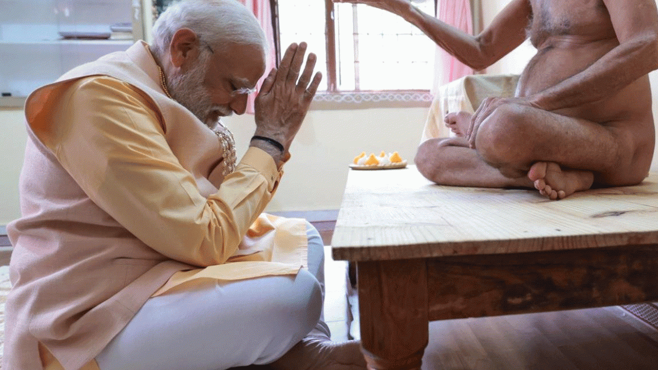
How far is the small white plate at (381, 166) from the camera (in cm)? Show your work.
Endpoints: (350, 167), (407, 164)
Real size ~ 25.0 cm
Size in pixels = sqrt((407 - 350)**2 + (167 - 164)**2) = 57 px
Focal length ~ 450 px
Depth = focal length * real size / size in pixels = 450 * 25.0 / 57 = 197.4 cm
